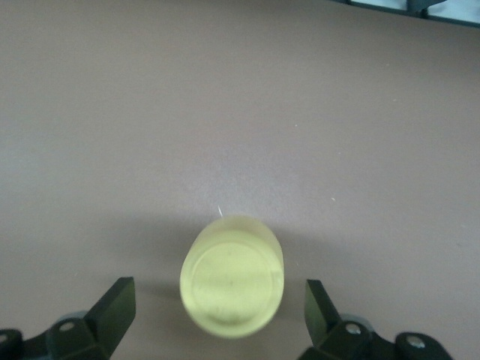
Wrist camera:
> In the end effector's frame, what is the left/right and up/down move toward the yellow cup at (232, 269)?
0.2 inches to the right; 0.6 inches up.
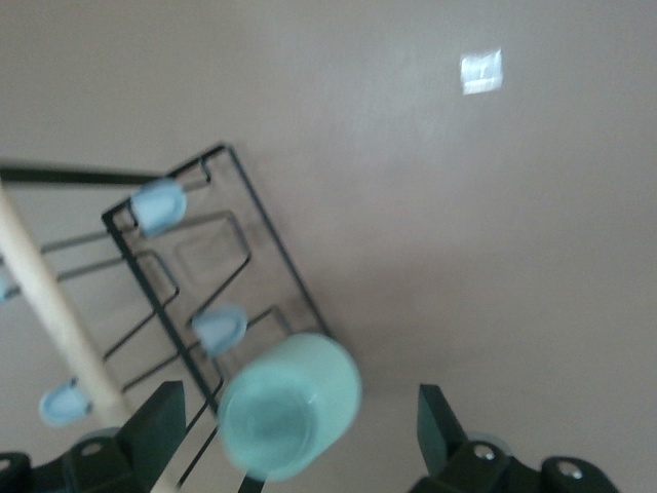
> In the end effector's frame, what is the left/right and up/down move toward the pale mint green cup at (293, 401)?
0.4 inches to the left; 1.0 inches down.
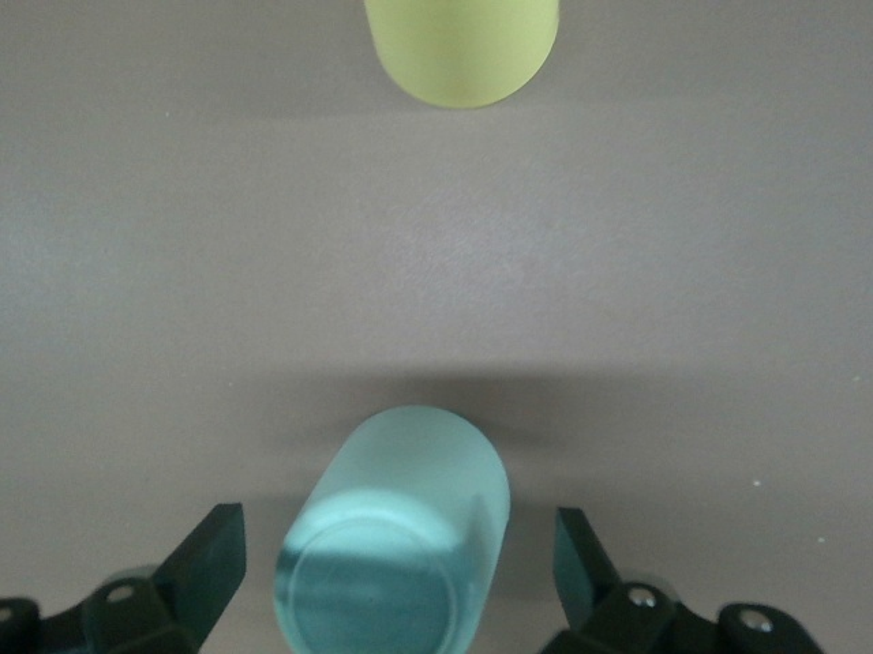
> In the end effector's frame, what is the left/right and up/down move toward the yellow cup at (456, 53)?
0.7 inches to the right; 5.9 inches up.
